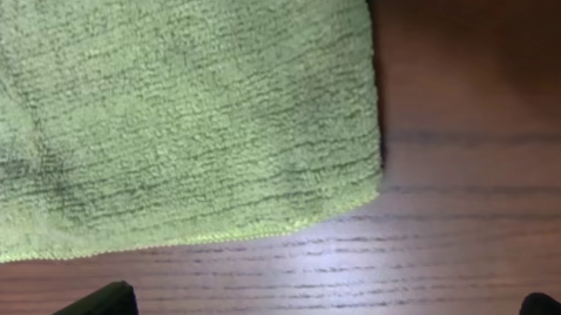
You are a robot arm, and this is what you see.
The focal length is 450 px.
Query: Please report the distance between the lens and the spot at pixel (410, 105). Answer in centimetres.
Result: The camera is 14.5 centimetres from the spot at pixel (410, 105).
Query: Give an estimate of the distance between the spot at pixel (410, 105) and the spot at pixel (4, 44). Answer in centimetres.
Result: ~15.2 centimetres
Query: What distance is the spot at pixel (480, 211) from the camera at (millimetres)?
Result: 148 millimetres.
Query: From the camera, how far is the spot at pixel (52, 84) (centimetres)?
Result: It's 17.9 centimetres away.
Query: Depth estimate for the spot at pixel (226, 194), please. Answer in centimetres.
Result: 17.2 centimetres.
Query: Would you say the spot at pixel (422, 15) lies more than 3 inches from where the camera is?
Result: Yes
